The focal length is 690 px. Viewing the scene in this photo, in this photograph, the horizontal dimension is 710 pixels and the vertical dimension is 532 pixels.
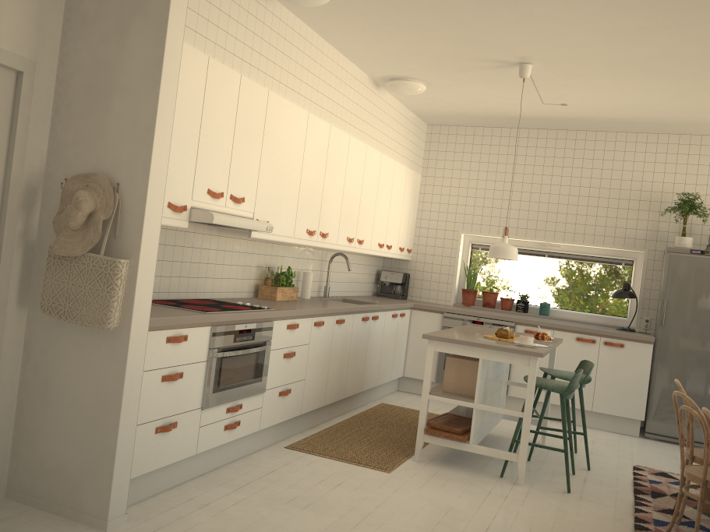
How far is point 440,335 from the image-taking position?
4.74 meters

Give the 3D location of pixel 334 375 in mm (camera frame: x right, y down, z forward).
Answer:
(-159, 852, 5411)

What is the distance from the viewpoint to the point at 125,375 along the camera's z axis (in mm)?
3022

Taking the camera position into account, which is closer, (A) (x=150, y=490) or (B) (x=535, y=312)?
(A) (x=150, y=490)

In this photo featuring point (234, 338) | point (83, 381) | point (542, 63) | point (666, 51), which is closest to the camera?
point (83, 381)

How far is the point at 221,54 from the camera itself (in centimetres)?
389

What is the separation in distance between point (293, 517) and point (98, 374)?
120 centimetres

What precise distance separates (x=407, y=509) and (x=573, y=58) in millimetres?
3243

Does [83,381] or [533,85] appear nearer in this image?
[83,381]

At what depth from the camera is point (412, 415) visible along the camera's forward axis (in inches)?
239

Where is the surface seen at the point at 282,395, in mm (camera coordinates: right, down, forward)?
(-480, 856, 4584)

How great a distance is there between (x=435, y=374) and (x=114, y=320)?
14.8 feet

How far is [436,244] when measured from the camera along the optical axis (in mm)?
7631

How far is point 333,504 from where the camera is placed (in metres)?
3.71

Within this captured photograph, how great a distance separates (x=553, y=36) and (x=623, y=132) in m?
2.86

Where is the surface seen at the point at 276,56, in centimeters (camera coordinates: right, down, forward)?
(-51, -136, 446)

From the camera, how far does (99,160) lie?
123 inches

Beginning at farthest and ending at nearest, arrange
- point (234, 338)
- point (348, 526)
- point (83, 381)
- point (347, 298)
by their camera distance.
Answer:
point (347, 298) → point (234, 338) → point (348, 526) → point (83, 381)

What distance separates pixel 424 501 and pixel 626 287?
3.74 meters

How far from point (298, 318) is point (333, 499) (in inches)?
52.1

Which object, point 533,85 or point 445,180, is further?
point 445,180

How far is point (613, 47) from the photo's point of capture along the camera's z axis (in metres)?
4.55

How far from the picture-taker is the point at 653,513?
163 inches
